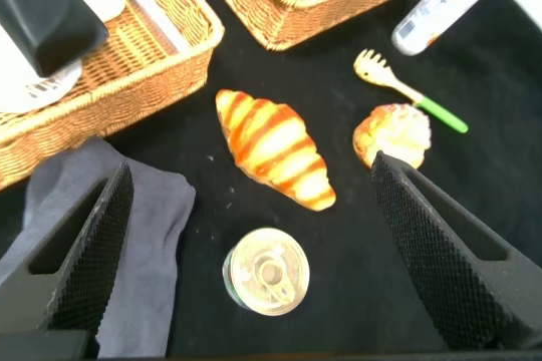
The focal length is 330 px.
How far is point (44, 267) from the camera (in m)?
0.080
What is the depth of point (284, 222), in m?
0.313
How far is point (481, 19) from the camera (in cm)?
54.7
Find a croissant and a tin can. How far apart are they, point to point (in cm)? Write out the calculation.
Croissant: at (277, 147), depth ~ 29.8 cm
Tin can: at (266, 272), depth ~ 25.6 cm
Gap across the image ~ 10.3 cm
Depth gap = 29.8 - 25.6 = 4.2 cm
Total distance = sqrt(gap across the image**2 + depth gap**2) = sqrt(10.3**2 + 4.2**2) = 11.1 cm
